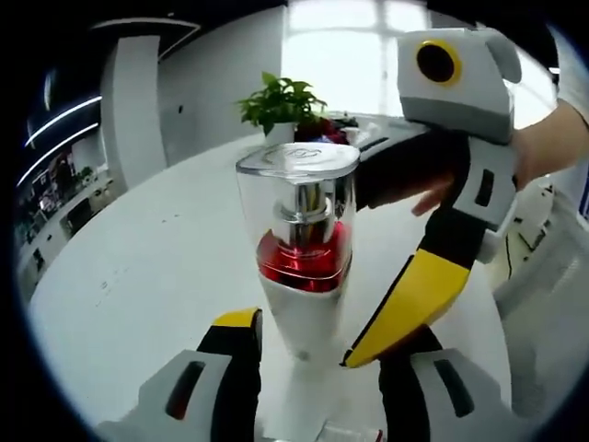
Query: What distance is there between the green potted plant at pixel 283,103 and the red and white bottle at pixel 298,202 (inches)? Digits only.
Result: 30.3
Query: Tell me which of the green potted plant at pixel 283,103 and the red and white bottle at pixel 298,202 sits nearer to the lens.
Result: red and white bottle
